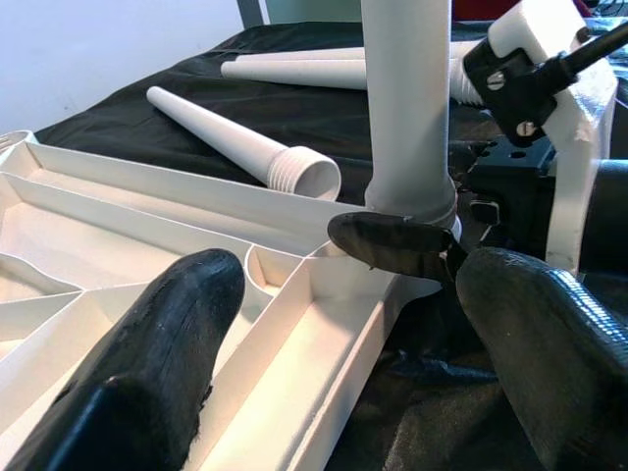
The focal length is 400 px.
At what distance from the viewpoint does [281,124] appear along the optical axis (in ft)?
1.368

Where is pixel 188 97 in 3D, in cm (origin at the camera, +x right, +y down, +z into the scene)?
(-17.5, -18.7, 54.5)

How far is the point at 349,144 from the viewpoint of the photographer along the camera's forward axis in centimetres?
35.6

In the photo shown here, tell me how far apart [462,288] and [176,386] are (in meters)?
0.071

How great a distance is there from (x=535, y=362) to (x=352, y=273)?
127mm

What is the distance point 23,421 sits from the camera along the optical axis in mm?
174

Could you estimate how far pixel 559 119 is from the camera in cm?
12.6

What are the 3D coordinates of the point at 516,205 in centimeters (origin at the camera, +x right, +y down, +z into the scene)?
(7.7, -1.1, 15.4)

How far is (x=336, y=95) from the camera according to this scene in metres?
0.447

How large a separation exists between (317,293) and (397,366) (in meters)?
0.052

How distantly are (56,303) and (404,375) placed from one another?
179mm

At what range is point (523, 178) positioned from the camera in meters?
0.147

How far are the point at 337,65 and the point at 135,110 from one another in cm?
27.5

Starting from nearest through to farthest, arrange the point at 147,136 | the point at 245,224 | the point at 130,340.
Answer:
the point at 130,340 < the point at 245,224 < the point at 147,136

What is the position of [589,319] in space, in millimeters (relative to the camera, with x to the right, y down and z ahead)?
(43, 13, 63)

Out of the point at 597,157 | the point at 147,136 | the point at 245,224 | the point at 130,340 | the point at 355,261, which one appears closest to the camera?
the point at 130,340

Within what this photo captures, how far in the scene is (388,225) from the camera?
171 mm

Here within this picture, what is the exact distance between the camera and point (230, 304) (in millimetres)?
91

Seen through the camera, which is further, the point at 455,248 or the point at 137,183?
the point at 137,183

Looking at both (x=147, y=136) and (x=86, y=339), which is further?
(x=147, y=136)

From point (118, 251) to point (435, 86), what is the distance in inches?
8.80

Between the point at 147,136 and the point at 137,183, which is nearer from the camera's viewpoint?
the point at 137,183

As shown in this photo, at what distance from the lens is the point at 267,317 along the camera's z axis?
0.593ft
